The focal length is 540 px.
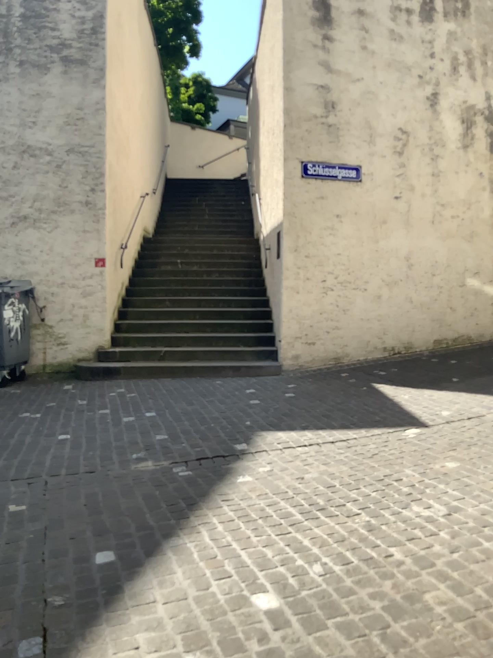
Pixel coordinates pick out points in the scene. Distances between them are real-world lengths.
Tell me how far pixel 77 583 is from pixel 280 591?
2.74ft

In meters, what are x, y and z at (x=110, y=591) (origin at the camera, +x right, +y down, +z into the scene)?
(-0.55, 1.05, 2.16)

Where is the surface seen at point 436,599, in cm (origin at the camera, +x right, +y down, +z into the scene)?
(73, 105, 209)

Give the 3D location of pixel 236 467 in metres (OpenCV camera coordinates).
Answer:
(-0.08, 0.97, 3.76)

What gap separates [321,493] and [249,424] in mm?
1831

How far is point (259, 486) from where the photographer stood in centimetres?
338

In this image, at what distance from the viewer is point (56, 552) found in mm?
2529

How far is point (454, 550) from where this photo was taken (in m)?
2.44

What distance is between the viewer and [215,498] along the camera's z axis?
318 centimetres

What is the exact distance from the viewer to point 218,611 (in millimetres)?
2020

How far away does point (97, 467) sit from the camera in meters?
3.81

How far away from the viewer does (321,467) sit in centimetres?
366

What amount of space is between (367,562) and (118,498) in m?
1.54

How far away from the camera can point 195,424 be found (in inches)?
196

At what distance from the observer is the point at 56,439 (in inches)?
180
